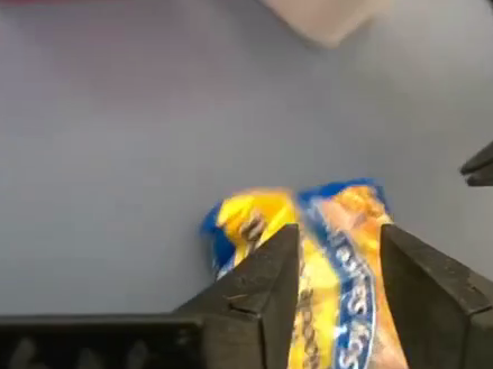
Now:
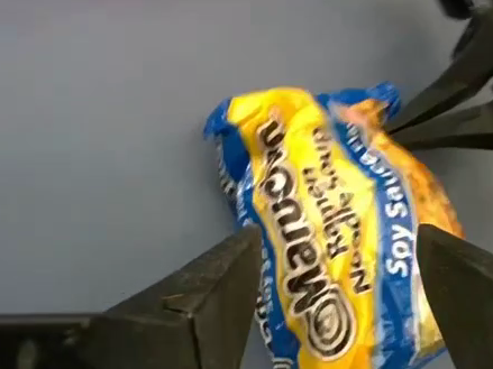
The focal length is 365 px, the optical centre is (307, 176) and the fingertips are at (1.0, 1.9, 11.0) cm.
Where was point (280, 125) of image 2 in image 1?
[261, 223]
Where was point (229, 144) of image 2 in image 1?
[215, 238]
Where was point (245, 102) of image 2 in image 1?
[232, 204]
